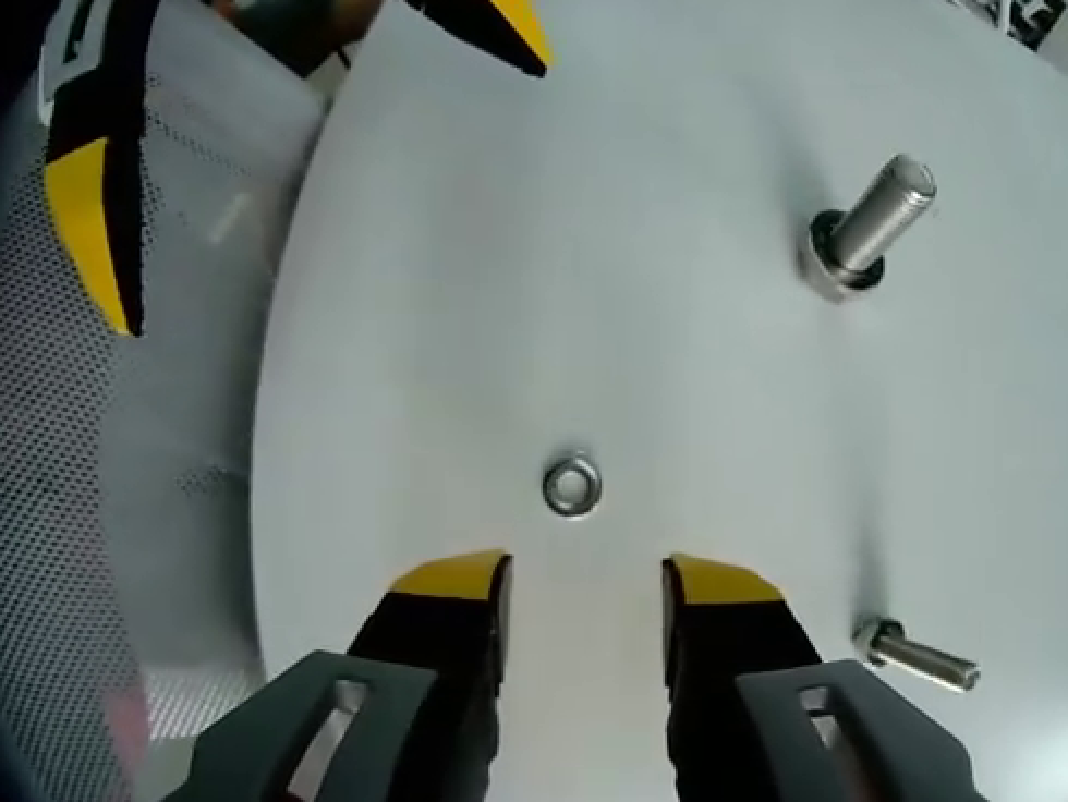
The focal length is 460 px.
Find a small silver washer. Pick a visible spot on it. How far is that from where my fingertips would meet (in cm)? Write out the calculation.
Where the fingertips would meet: pixel (581, 569), depth ≈ 12.5 cm
Small silver washer: pixel (572, 484), depth ≈ 14.7 cm
Ahead = object depth - fingertip depth = 14.7 - 12.5 = 2.2 cm
Right of the fingertips ≈ -0.2 cm
Down from the fingertips ≈ -2.0 cm
Distance = √(ahead² + right² + down²) = √(2.2² + (-0.2)² + (-2.0)²) = 3.0 cm
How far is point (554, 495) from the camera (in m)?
0.15
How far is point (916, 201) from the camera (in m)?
0.10
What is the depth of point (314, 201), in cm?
18.6
